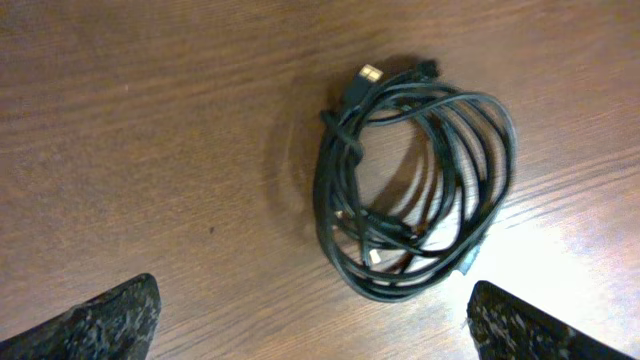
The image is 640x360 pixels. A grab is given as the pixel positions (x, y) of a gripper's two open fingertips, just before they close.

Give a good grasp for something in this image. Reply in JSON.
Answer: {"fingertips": [[418, 211], [452, 286]]}

